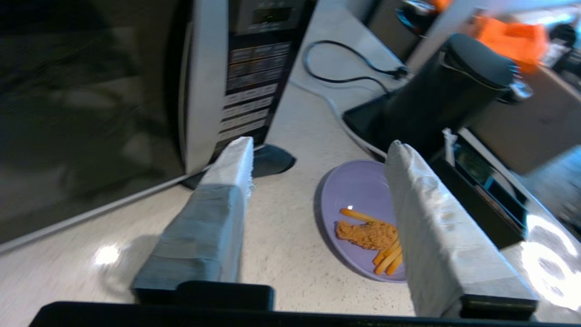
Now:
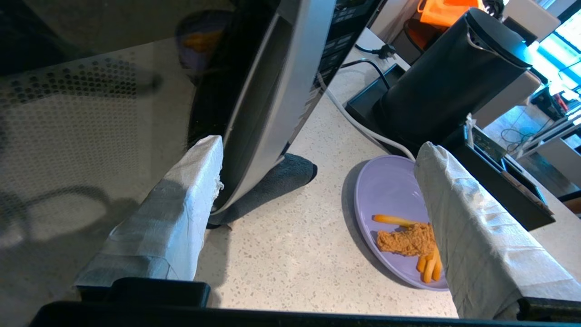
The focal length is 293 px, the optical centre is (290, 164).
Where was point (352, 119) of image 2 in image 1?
[347, 127]
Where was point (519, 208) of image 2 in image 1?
[492, 225]
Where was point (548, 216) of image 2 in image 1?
[517, 235]
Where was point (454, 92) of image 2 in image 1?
[433, 108]
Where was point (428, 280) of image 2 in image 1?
[380, 272]
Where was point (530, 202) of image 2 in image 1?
[500, 219]
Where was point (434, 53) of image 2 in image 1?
[419, 72]
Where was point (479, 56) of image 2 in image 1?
[454, 76]
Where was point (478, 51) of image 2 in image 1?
[451, 71]
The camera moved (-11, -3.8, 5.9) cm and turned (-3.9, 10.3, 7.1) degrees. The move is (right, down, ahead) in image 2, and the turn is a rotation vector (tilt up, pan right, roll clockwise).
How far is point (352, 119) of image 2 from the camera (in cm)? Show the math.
Match in image 1: (347, 127)
Lens distortion: small
With the camera's turn undone = (347, 127) rotated by (3.9, -10.3, -7.1) degrees = (288, 104)
Disparity in x = 288 - 352 = -64 px
Pixels from centre = 288 - 290 = -2 px
Depth = (focal length * move right - pixels from centre * move ahead) / disparity = (293 * (-11) - (-2) * 5.9) / (-64) = (-3223 - (-11.8)) / (-64) = -3211.2 / (-64) = 50.2 cm
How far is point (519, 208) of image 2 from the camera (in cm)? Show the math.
Match in image 1: (492, 225)
Lens distortion: small
With the camera's turn undone = (492, 225) rotated by (3.9, -10.3, -7.1) degrees = (425, 180)
Disparity in x = 425 - 519 = -94 px
Pixels from centre = 425 - 290 = 135 px
Depth = (focal length * move right - pixels from centre * move ahead) / disparity = (293 * (-11) - 135 * 5.9) / (-94) = (-3223 - 796.5) / (-94) = -4019.5 / (-94) = 42.8 cm
